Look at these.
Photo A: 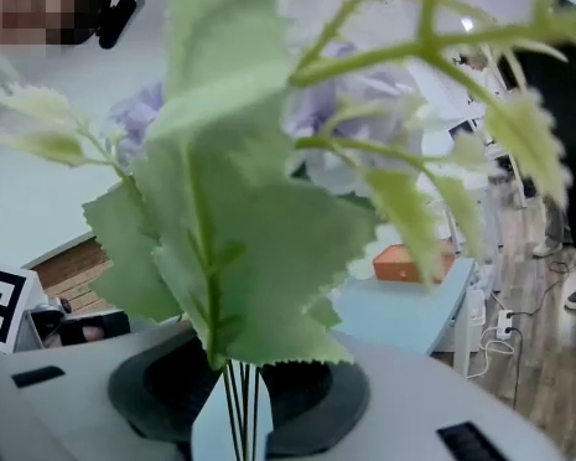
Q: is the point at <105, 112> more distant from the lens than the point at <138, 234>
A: Yes.
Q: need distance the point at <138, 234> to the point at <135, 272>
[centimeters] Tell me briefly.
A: About 1.9 cm apart.
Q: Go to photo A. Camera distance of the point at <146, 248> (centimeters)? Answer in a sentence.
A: I'd estimate 6.6 cm.
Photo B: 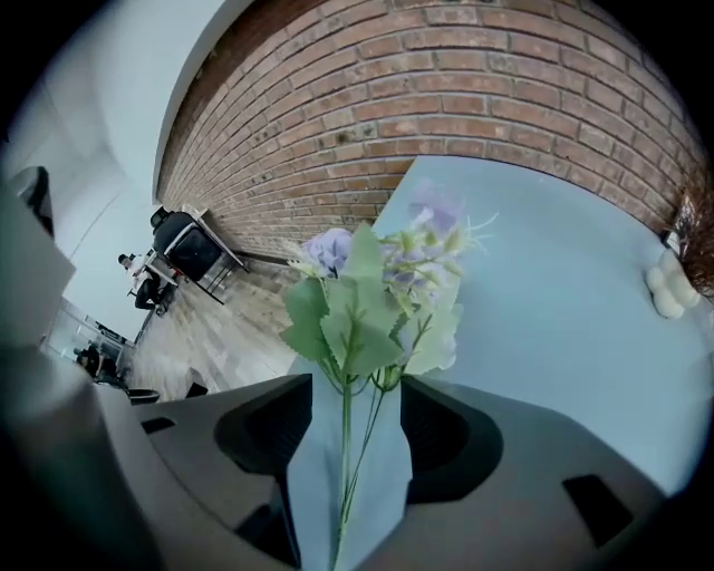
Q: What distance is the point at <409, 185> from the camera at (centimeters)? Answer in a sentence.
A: I'd estimate 31.2 cm.
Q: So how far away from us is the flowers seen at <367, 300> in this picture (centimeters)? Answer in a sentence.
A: That's 7.6 cm.
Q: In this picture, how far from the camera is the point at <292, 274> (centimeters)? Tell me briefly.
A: Roughly 141.6 cm from the viewpoint.
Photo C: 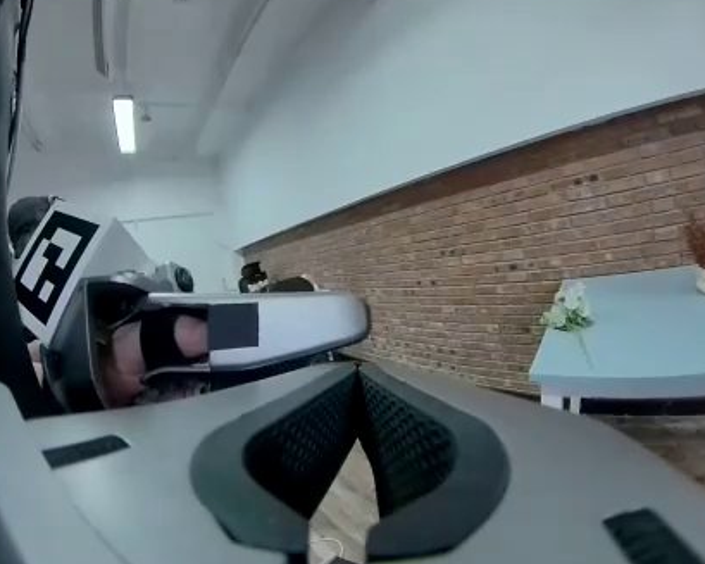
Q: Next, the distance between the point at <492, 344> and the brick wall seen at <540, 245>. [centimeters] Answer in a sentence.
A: I'd say 63.5 cm.
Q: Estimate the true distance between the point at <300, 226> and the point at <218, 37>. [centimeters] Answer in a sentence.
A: I'd say 201.4 cm.
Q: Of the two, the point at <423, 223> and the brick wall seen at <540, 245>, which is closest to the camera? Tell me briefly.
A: Going with the brick wall seen at <540, 245>.
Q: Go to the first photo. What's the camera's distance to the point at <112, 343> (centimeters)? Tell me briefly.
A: Depth: 4.9 cm.
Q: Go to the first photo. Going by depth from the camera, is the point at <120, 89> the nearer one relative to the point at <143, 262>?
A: No.
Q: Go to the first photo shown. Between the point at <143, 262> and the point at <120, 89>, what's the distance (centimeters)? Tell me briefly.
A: 137.6 cm
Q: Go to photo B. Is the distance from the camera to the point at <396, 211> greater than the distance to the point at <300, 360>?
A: Yes.
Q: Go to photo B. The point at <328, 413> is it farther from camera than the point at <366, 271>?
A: Yes.
